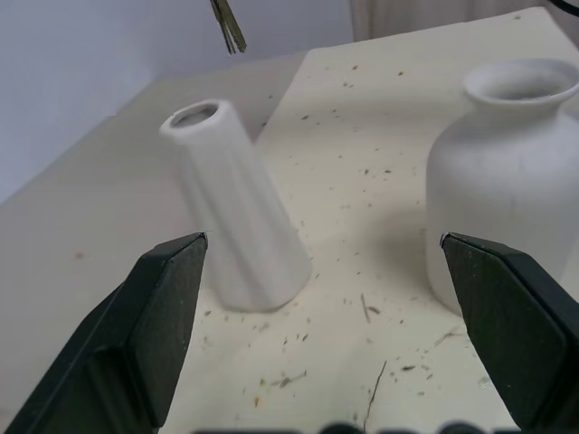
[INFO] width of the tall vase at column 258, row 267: 49 mm
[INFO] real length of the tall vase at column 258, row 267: 130 mm
